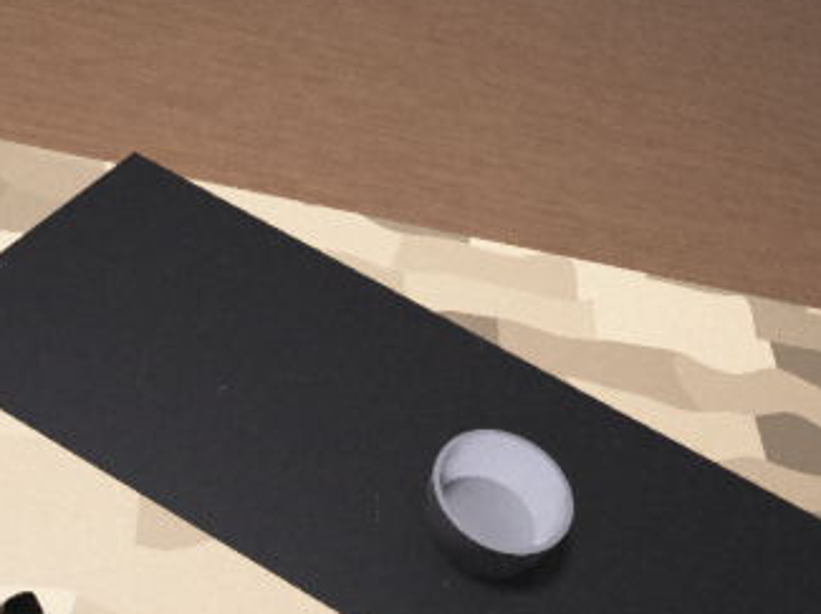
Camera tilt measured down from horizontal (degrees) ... 43
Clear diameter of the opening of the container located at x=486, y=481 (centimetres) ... 8.0
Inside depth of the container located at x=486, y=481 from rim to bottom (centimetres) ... 3.9
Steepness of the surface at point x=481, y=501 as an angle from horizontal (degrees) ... 0
